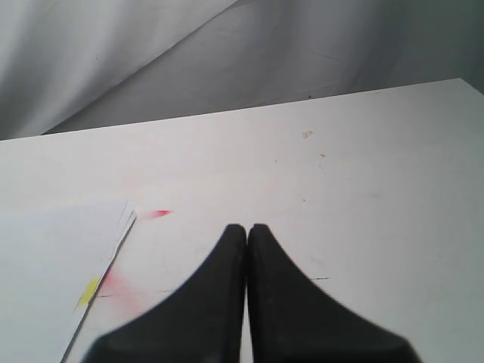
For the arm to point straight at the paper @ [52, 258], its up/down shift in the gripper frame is 165 mm down.
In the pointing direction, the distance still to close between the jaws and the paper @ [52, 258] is 253 mm.
